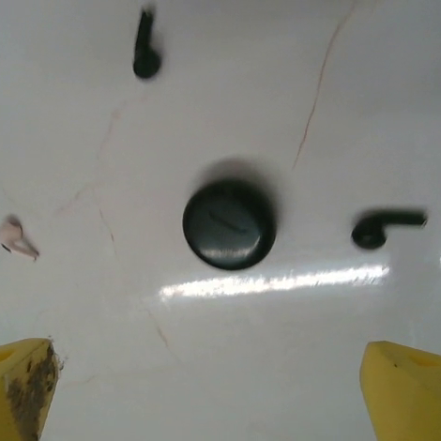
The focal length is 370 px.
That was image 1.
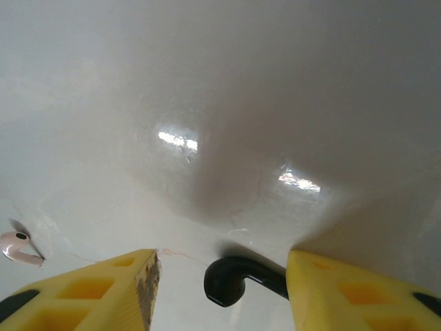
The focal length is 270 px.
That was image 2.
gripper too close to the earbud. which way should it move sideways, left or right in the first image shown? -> right
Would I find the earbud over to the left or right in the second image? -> left
